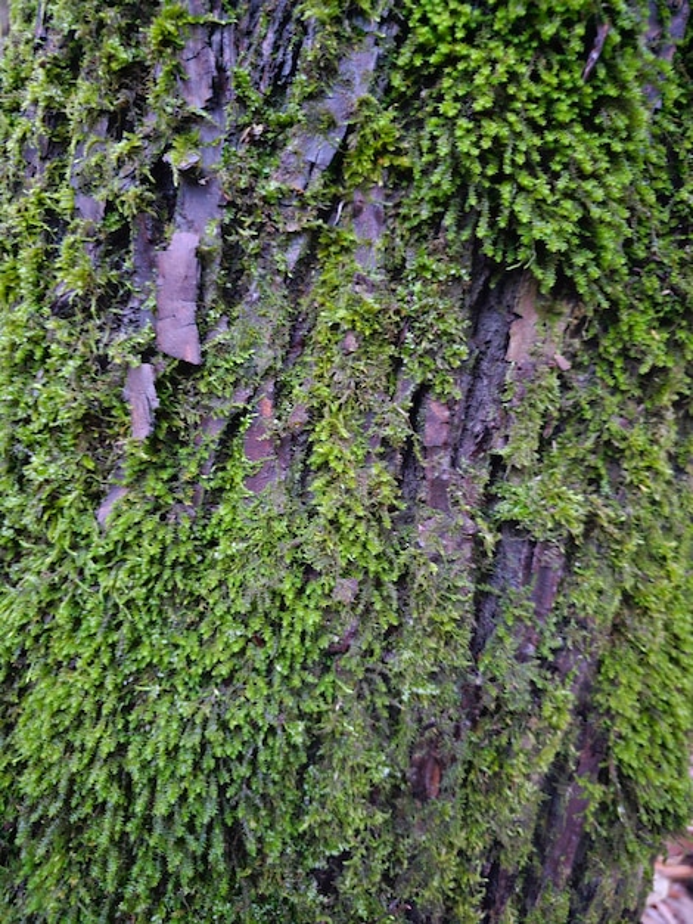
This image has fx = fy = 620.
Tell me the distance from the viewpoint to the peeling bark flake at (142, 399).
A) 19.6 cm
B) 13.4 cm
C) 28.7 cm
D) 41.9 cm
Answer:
C)
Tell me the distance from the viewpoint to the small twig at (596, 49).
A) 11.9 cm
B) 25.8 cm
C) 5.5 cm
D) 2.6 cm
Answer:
B)
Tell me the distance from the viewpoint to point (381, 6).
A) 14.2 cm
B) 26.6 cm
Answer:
B)
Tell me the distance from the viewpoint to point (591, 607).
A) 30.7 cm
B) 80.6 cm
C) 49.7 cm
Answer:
A)
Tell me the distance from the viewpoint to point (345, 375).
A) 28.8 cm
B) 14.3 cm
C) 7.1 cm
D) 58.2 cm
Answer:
A)
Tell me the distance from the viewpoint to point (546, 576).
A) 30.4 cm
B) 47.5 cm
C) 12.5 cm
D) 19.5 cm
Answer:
A)
